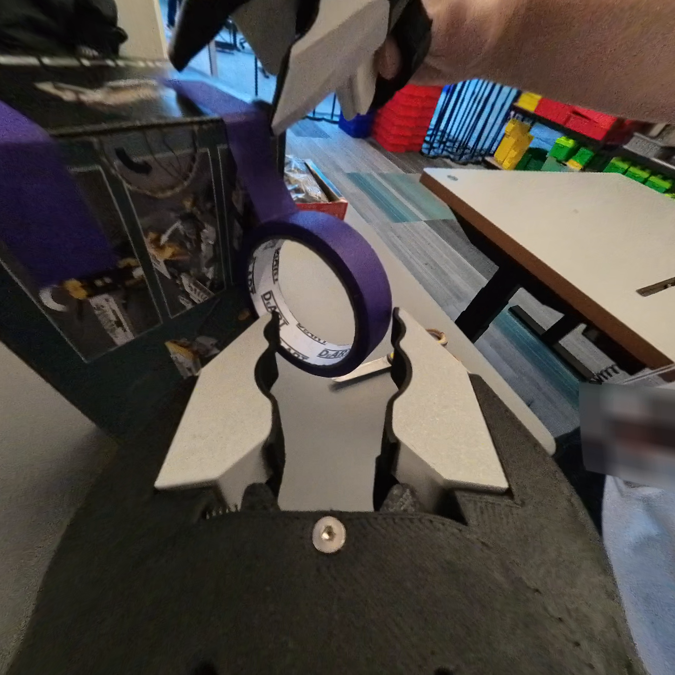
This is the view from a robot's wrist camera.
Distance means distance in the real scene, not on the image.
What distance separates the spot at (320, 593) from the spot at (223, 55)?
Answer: About 7284 mm, straight-line.
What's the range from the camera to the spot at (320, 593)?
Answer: Depth: 43 mm.
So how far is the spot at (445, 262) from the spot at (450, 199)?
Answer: Roughly 1365 mm in a straight line.
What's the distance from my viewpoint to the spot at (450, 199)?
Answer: Estimated at 761 mm.
